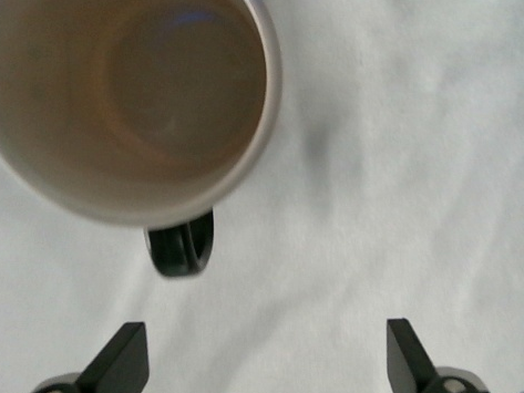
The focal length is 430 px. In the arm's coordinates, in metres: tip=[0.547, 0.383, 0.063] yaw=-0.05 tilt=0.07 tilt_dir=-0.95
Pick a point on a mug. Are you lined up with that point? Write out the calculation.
Mug: pixel (122, 70)
Where the gripper would land: (269, 260)
Error right in the picture ≈ -0.068 m
Error up in the picture ≈ 0.101 m
Picture right, in the arm's axes = (cos(yaw), sin(yaw)) = (cos(-0.05), sin(-0.05)) = (0.999, -0.050)
Picture up, in the arm's axes = (-sin(yaw), cos(yaw)) = (0.050, 0.999)
Move = error right × picture right + error up × picture up = -0.068 × (0.999, -0.050) + 0.101 × (0.050, 0.999) = (-0.063, 0.104) m
Goal = tip + move = (0.547, 0.383) + (-0.063, 0.104) = (0.484, 0.487) m
Distance to move = √((-0.063)² + 0.104²) = 0.122 m
Lined up (within 0.02 m)? 0.122 ≥ 0.02, so no
